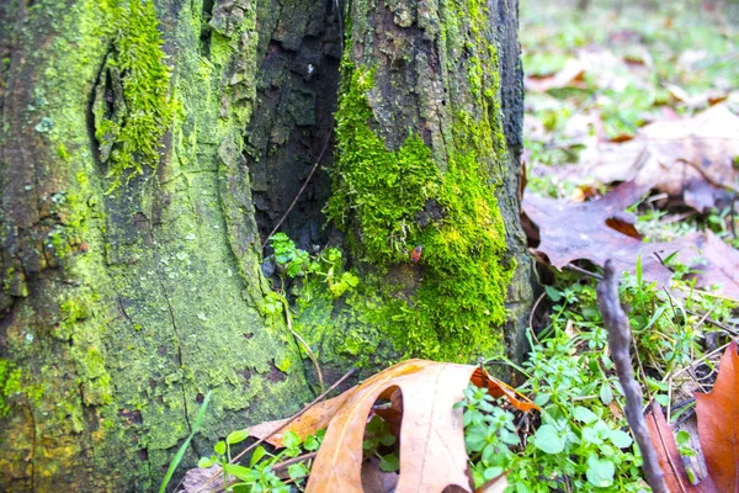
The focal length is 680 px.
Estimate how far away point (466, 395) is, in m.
0.26
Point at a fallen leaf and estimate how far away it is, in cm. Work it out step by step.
Pixel: (595, 232)
Endpoints: (524, 211), (671, 252)
Size in pixels = sqrt((671 - 524)^2 + (252 - 211)^2) = 153 px
Real size: about 9.2 cm
Distance = focal length * real size / size in pixels = 680 * 9.2 / 153 = 40.9 cm
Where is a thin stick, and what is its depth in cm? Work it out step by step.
Pixel: (302, 189)
Endpoints: (262, 248), (333, 131)
Size in pixels = sqrt((333 - 262)^2 + (248 - 131)^2) = 137 px
Real size: about 6.9 cm
Distance = focal length * real size / size in pixels = 680 * 6.9 / 137 = 34.2 cm
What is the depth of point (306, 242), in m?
0.34
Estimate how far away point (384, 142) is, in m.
0.30
